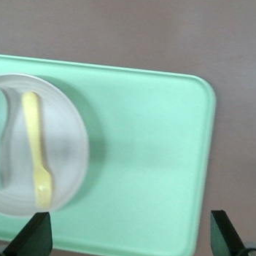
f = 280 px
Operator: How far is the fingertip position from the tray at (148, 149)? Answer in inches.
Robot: 8.7 inches
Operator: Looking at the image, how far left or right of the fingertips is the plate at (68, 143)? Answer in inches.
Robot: left by 3.9 inches
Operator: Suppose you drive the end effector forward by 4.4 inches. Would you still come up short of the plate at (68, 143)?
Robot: yes
